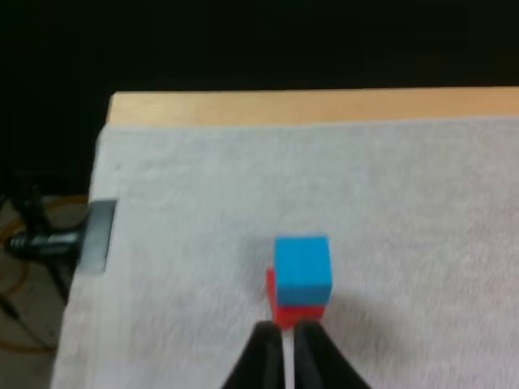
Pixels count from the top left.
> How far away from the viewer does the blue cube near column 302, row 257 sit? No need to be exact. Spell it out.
three hundred fifty-five millimetres
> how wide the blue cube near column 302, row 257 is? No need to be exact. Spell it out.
thirty-nine millimetres
